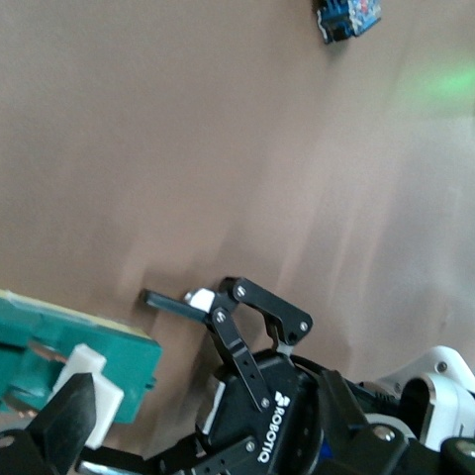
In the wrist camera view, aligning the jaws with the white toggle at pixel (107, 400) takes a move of 4.0 centimeters left and 0.5 centimeters down.
